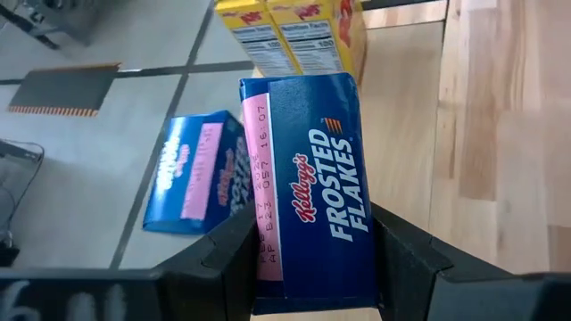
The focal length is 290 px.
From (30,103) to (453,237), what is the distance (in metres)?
3.586

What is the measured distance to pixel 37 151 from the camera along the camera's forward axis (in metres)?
2.375

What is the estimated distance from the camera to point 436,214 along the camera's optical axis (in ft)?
1.135

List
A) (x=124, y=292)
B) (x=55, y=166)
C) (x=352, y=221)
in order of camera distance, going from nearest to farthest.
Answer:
(x=124, y=292) → (x=352, y=221) → (x=55, y=166)

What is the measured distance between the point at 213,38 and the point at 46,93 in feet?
6.031

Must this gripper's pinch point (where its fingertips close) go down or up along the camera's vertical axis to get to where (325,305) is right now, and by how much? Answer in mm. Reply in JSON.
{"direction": "down", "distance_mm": 19}

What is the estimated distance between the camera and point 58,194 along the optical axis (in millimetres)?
2063

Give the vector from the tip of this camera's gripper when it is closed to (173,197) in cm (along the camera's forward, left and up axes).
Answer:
(4.2, 7.0, 0.1)

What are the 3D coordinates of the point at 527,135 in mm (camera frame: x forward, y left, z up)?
(339, -286, 32)

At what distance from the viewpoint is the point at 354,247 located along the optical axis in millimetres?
80

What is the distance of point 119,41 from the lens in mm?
2507

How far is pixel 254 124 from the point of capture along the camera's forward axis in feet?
0.288

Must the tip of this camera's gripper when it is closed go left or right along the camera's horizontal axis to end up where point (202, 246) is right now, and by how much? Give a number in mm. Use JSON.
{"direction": "left", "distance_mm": 30}

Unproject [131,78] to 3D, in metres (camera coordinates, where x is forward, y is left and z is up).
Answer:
(2.232, 1.211, 0.660)

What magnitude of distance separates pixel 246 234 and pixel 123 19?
3.244 meters

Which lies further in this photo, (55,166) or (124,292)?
(55,166)

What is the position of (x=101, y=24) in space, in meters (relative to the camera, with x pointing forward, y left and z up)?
(2.742, 1.785, 1.328)

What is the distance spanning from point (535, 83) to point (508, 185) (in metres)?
0.140

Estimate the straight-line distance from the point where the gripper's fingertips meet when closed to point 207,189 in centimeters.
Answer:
6.5

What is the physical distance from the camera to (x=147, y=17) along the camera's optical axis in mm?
2472

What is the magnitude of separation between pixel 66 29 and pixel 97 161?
151.3cm

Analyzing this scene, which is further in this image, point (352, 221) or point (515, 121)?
point (515, 121)

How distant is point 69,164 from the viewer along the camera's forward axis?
2143 millimetres

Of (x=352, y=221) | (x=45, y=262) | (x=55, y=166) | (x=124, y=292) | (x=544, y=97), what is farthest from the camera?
(x=55, y=166)

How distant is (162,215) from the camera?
0.150 metres

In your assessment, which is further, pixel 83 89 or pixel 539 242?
pixel 83 89
